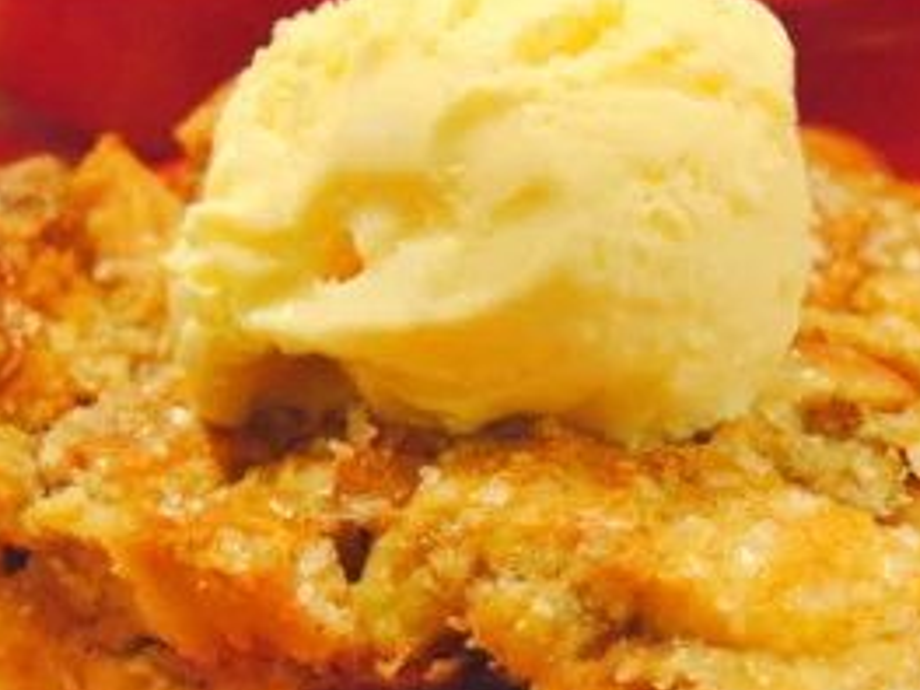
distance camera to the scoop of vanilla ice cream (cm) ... 27.8
